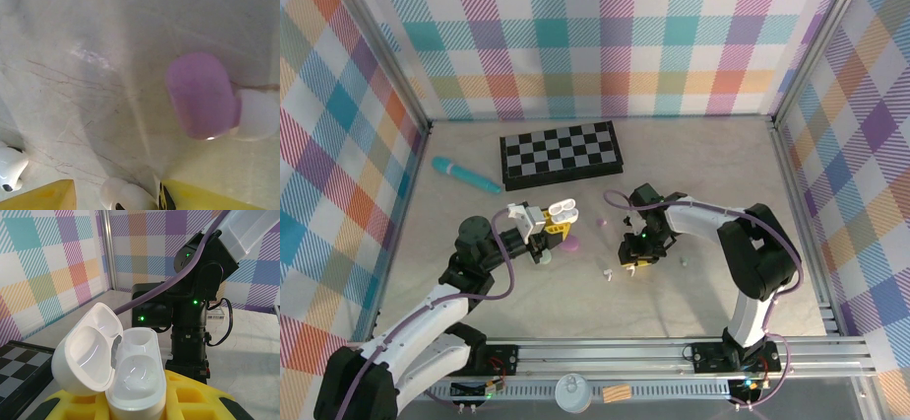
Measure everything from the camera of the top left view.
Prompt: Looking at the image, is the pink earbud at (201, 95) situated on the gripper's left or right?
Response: Right.

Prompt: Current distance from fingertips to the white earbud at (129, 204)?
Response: Approximately 0.6 cm.

